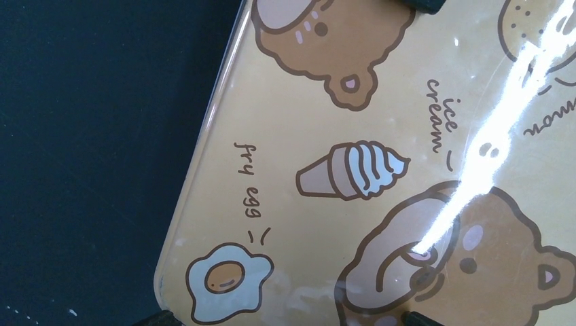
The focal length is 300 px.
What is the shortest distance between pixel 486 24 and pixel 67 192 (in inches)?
8.69

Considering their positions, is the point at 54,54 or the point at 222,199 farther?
the point at 54,54

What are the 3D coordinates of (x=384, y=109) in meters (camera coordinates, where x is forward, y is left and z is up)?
(0.101, -0.032, 0.019)

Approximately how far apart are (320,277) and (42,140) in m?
0.179

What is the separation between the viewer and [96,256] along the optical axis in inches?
6.90

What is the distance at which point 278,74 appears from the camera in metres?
0.099

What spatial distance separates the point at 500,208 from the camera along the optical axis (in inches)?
4.08

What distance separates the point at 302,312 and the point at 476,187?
0.253 ft

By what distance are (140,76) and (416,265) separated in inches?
6.61

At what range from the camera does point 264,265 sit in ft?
0.353

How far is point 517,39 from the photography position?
97 mm

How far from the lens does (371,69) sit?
9.9 centimetres

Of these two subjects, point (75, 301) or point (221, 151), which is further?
point (75, 301)

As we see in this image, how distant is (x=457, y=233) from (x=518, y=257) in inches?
0.94

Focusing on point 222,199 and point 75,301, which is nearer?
point 222,199

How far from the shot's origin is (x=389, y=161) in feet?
0.337

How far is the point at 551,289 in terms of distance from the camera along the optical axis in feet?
0.347

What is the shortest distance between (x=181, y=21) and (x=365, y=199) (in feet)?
0.459

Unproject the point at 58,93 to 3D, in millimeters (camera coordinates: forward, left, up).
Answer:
(170, 135, 42)

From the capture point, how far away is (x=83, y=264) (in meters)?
0.176

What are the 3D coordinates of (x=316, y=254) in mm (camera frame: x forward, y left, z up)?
(107, -9, -32)
